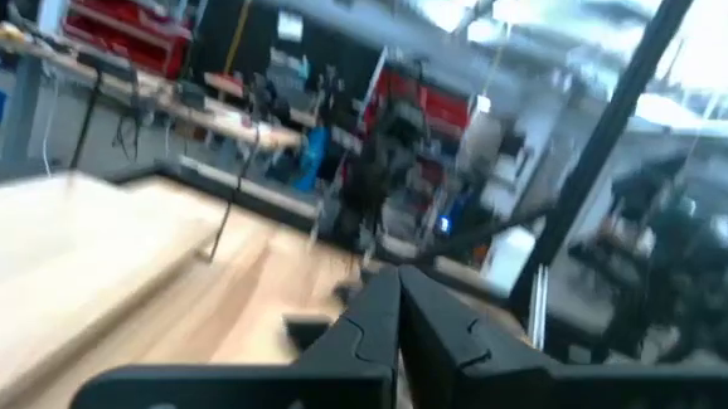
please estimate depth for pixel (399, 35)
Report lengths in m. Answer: ~3.826 metres.
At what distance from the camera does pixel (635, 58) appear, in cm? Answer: ~70.1 centimetres.
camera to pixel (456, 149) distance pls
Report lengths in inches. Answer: ~154.7 inches.
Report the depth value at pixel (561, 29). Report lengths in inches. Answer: ~143.4 inches.
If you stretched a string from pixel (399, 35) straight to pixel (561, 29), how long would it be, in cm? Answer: ~142.6 centimetres.
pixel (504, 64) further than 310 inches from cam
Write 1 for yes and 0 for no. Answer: 0
